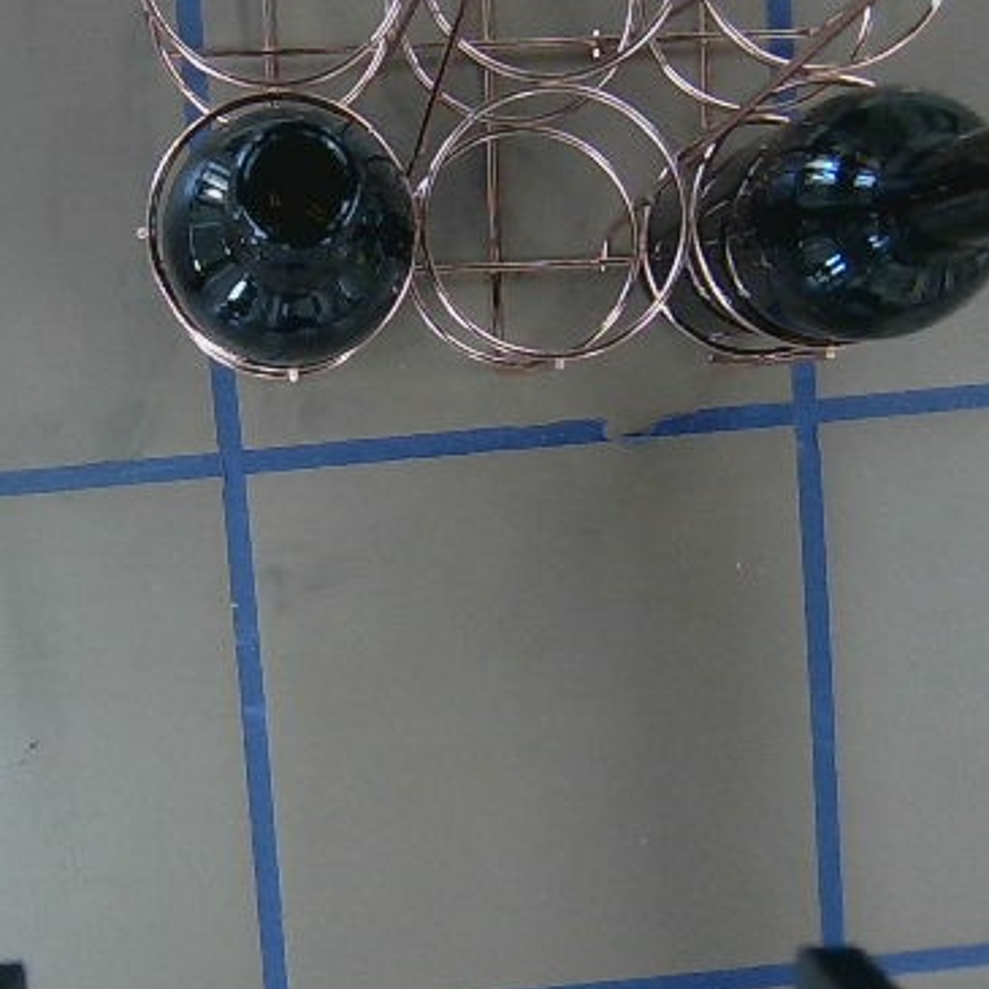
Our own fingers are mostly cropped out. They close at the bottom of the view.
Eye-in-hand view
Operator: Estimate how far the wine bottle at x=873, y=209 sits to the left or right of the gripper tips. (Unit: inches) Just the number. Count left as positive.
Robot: -5.4
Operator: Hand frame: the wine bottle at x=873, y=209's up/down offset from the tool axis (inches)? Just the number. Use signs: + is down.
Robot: -4.9
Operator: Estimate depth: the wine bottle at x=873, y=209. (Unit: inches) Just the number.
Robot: 13.1
